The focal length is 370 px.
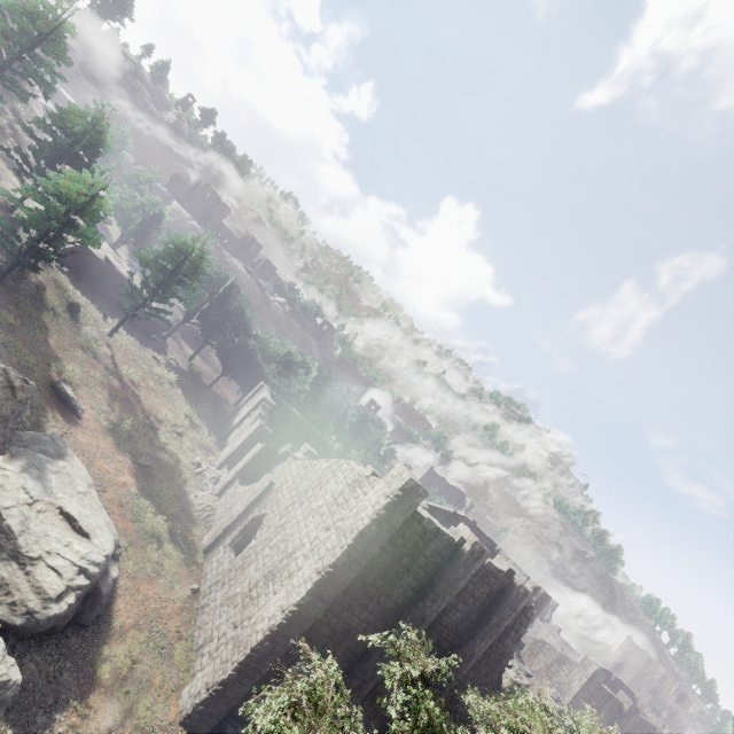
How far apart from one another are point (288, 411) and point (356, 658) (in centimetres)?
2934

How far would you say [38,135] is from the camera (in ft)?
135

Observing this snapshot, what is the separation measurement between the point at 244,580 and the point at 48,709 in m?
7.89

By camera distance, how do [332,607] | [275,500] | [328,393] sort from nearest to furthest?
[332,607], [275,500], [328,393]

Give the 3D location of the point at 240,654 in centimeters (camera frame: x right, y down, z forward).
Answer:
(-492, 1114, 1423)

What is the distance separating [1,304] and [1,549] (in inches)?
631

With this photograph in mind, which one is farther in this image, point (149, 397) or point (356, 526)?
point (149, 397)

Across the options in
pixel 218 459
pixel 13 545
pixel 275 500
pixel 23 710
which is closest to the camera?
pixel 23 710

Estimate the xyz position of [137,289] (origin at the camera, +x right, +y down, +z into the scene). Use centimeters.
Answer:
(-1860, -626, 2969)

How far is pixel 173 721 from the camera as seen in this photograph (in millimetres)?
13656

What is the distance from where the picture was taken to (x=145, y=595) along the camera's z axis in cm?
1672

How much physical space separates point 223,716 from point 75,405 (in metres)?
17.0

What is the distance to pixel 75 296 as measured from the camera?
1164 inches

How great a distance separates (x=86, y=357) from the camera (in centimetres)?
2562

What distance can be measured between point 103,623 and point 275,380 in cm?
3439

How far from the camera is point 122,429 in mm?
23906

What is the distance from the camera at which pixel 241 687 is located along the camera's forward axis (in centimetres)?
1426

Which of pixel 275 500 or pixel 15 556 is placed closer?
pixel 15 556

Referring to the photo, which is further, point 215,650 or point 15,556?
point 215,650

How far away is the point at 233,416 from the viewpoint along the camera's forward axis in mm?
40469

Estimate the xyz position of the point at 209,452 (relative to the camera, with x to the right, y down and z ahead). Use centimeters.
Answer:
(-1422, 770, 3309)

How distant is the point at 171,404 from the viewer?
32.7 m

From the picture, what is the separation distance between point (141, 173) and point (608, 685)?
301ft
